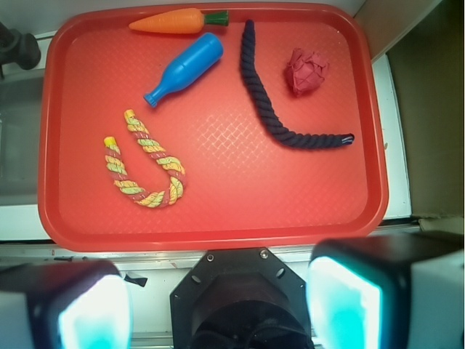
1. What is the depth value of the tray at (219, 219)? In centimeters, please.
Estimated at 28.5 cm.
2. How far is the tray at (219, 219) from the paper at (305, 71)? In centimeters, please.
Roughly 20.6 cm.
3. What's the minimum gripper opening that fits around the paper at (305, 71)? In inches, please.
1.9 in, roughly.
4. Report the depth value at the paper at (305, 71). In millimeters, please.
Roughly 284 mm from the viewpoint.
